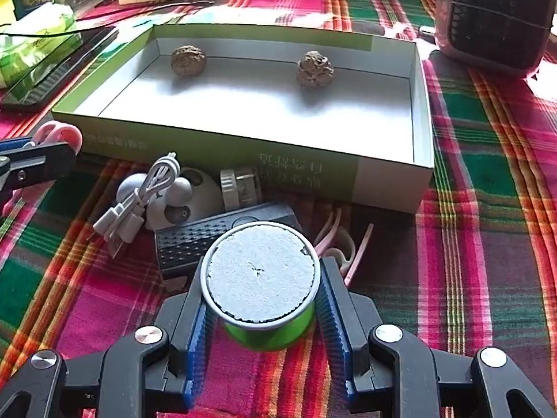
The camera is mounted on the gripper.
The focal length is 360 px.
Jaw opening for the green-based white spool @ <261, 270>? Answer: Approximately 3.3 cm
